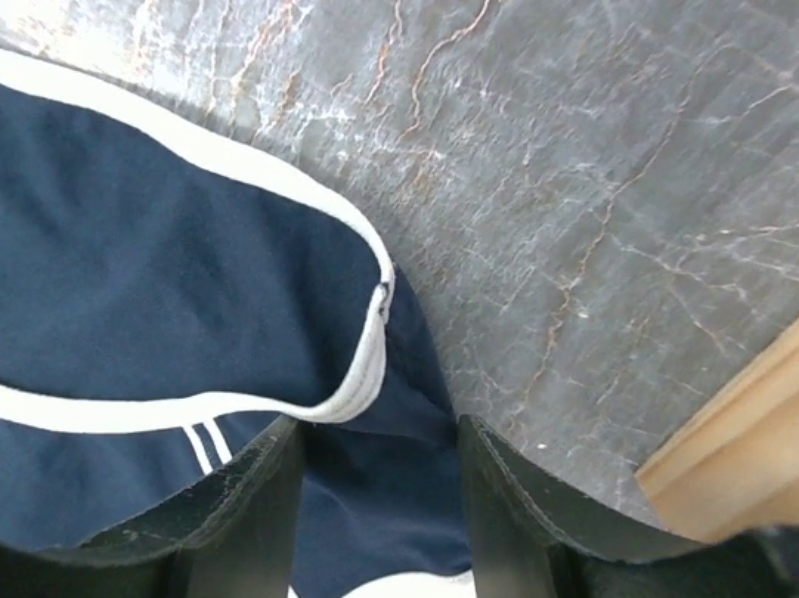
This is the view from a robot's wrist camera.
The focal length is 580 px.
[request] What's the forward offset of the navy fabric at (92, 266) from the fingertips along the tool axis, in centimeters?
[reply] 2.6 centimeters or so.
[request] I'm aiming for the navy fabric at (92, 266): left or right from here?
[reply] The navy fabric at (92, 266)? left.
